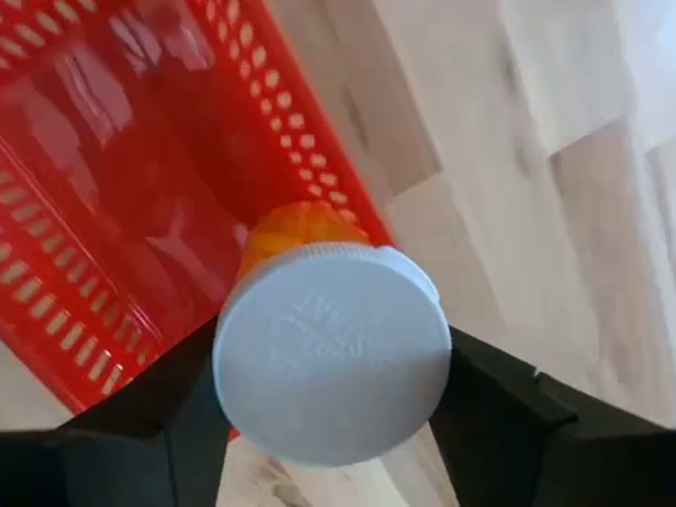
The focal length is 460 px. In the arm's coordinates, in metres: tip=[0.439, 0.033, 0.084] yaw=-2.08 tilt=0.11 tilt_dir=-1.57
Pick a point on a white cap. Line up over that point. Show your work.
White cap: at (334, 344)
Spot straight below the gripper: (331, 332)
Error right in the image ≈ -0.004 m
Error up in the image ≈ 0.011 m, after correcting for the viewing angle (in raw pixels, the point is below the landing spot)
Image right, in the arm's axes = (cos(yaw), sin(yaw)) = (cos(-2.08), sin(-2.08)) = (-0.487, -0.873)
Image up, in the arm's axes = (-sin(yaw), cos(yaw)) = (0.873, -0.487)
Move = error right * image right + error up * image up = -0.004 * (-0.487, -0.873) + 0.011 * (0.873, -0.487) = (0.012, -0.002) m
New position = tip + move = (0.439, 0.033) + (0.012, -0.002) = (0.451, 0.031) m
Length of the move = sqrt(0.012^2 + (-0.002)^2) = 0.012 m
Already lined up (within 0.02 m)? 0.012 < 0.02, so yes
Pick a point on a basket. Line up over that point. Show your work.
Basket: at (75, 135)
Spot straight below the gripper: (331, 332)
Error right in the image ≈ -0.081 m
Error up in the image ≈ 0.042 m
Image right, in the arm's axes = (cos(yaw), sin(yaw)) = (cos(-2.08), sin(-2.08)) = (-0.487, -0.873)
Image up, in the arm's axes = (-sin(yaw), cos(yaw)) = (0.873, -0.487)
Move = error right * image right + error up * image up = -0.081 * (-0.487, -0.873) + 0.042 * (0.873, -0.487) = (0.076, 0.050) m
New position = tip + move = (0.439, 0.033) + (0.076, 0.050) = (0.515, 0.083) m
Length of the move = sqrt(0.076^2 + 0.050^2) = 0.091 m
Already lined up (within 0.02 m)? 0.091 >= 0.02, so no
